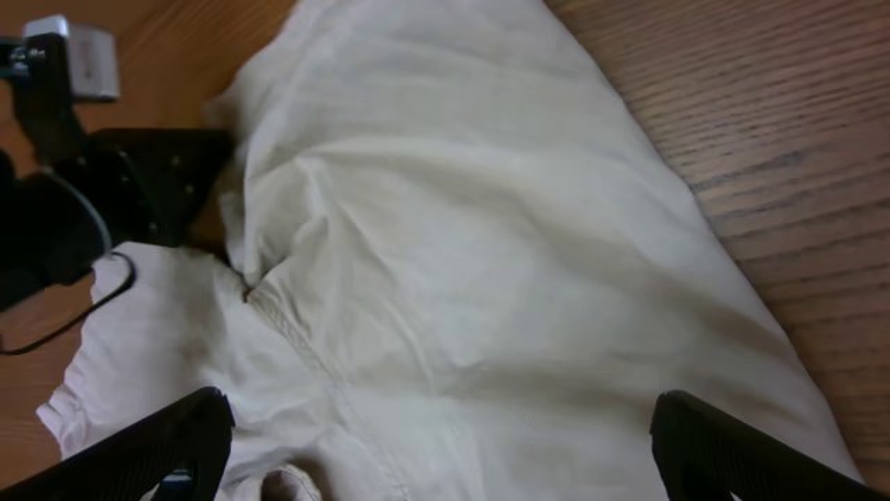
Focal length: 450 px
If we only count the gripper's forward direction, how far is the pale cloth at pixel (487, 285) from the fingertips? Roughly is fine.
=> 14 centimetres
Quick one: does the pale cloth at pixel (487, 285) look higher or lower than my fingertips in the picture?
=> Higher
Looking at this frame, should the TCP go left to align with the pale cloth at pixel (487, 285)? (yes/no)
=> No
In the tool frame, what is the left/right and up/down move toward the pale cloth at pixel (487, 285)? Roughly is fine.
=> Right: 2 centimetres, down: 5 centimetres
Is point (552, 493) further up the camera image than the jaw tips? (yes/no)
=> No
